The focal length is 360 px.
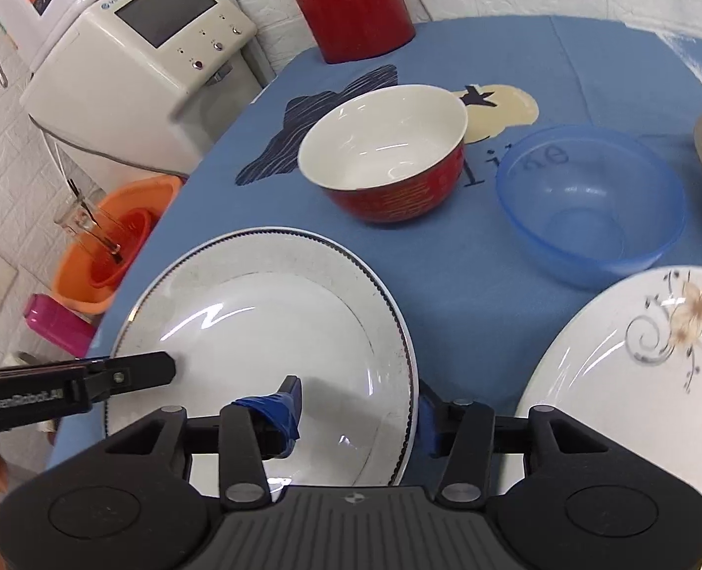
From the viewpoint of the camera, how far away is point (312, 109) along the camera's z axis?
37.2cm

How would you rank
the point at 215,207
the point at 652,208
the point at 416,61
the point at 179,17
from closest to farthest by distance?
the point at 652,208, the point at 215,207, the point at 416,61, the point at 179,17

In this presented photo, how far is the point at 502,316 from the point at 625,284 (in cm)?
6.6

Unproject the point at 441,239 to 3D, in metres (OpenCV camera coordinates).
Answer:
(0.054, -0.027, 0.216)

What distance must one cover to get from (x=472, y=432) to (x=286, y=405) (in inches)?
2.28

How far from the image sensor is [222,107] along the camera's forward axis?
558 millimetres

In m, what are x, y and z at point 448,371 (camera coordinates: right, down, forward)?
(0.047, 0.042, 0.172)

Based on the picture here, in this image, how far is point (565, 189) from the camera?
0.19 metres

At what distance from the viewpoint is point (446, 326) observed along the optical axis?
185mm

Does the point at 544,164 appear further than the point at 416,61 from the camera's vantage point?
No

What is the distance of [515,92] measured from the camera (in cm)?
27.4

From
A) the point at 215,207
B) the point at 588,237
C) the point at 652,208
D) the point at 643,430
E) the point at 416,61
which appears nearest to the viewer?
the point at 643,430

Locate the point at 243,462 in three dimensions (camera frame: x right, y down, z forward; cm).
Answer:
(-2.1, 3.5, 6.5)

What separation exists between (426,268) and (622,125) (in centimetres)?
20.7

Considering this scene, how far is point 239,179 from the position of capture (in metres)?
0.34

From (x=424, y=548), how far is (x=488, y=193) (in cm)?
21.9

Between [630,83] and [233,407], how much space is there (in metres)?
0.40

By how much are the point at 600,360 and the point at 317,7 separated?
18.98 inches

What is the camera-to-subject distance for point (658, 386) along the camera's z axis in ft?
0.39

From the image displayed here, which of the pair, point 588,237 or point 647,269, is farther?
point 588,237

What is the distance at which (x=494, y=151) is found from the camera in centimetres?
24.1

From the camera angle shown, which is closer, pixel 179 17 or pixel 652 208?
pixel 652 208

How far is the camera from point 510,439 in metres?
0.08
